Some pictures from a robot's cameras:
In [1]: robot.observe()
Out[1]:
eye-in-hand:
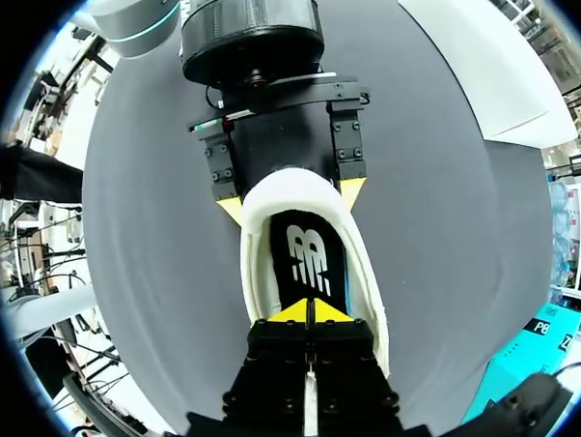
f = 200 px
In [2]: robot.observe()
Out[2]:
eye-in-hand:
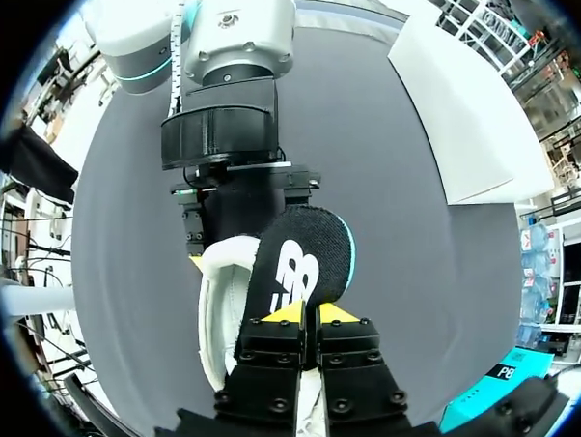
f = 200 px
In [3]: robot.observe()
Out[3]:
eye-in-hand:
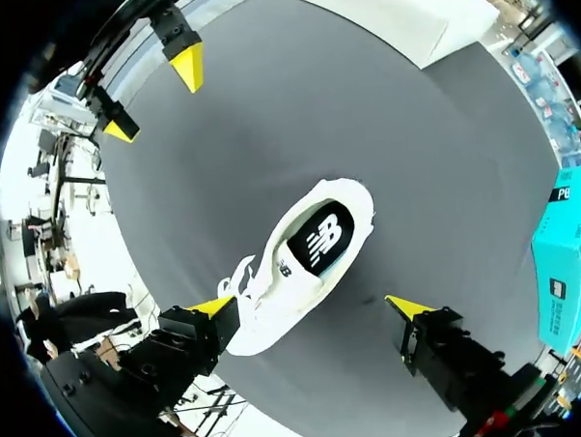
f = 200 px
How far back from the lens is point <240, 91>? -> The distance from the camera to point <240, 91> is 28.5 cm.
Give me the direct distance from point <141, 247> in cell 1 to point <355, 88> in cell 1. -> The Euclidean distance from point <141, 247> in cell 1 to point <355, 88> in cell 1 measures 27.8 cm.
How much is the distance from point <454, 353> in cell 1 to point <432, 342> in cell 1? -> The Euclidean distance from point <454, 353> in cell 1 to point <432, 342> in cell 1 measures 6.5 cm.
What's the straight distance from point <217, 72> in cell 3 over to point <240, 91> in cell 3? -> Measured point to point, point <217, 72> in cell 3 and point <240, 91> in cell 3 are 8.7 cm apart.
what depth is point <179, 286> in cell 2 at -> Along the camera's viewing axis, point <179, 286> in cell 2 is 20.9 cm out.
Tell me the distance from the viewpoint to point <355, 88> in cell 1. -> The scene depth at point <355, 88> in cell 1 is 10.9 cm.
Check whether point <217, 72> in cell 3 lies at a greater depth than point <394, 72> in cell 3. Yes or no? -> Yes
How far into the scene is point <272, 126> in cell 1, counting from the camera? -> The distance between the lens and point <272, 126> in cell 1 is 19.7 cm.
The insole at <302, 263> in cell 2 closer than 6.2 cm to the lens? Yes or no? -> No
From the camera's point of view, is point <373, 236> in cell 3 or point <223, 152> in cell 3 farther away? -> Of point <223, 152> in cell 3 and point <373, 236> in cell 3, the one sitting further away is point <223, 152> in cell 3.
